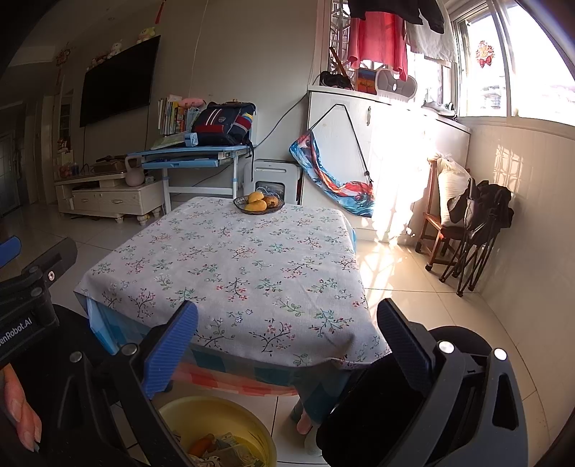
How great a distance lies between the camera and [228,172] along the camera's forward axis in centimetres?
154.9

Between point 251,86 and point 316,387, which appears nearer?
point 316,387

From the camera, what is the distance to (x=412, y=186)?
50.54 inches

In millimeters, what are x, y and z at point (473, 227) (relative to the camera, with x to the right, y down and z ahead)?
(924, -69, 812)

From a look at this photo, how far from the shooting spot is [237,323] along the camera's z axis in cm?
25.3

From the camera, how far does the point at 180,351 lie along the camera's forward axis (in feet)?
0.261

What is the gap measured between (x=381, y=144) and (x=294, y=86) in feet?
2.408

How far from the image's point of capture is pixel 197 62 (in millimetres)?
1201

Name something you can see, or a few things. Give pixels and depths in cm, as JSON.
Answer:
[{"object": "yellow basin", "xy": [248, 428], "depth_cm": 31.0}, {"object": "table", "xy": [230, 259], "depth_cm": 38.9}]

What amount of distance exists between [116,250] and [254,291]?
31.8 cm

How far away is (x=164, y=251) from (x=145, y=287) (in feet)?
0.394

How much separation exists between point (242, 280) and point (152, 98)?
196.0 cm

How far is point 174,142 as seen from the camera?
116.2 cm

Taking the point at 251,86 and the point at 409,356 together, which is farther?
the point at 251,86

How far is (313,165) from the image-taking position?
125.7 centimetres

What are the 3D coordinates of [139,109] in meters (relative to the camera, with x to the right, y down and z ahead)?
(-1.321, -1.179, 1.378)

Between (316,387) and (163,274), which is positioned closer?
(316,387)

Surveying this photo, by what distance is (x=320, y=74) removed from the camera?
1.288 metres
